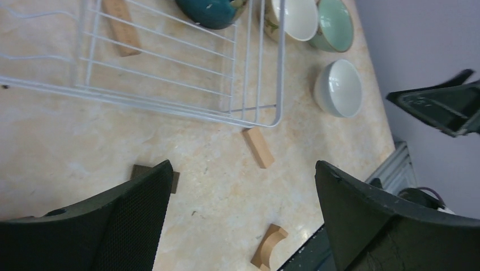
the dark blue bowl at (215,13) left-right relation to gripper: Left
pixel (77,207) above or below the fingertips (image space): Below
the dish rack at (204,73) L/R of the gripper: Left
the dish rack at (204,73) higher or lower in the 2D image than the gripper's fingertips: Higher
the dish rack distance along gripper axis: 24.2cm
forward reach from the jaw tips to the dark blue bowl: 25.8cm
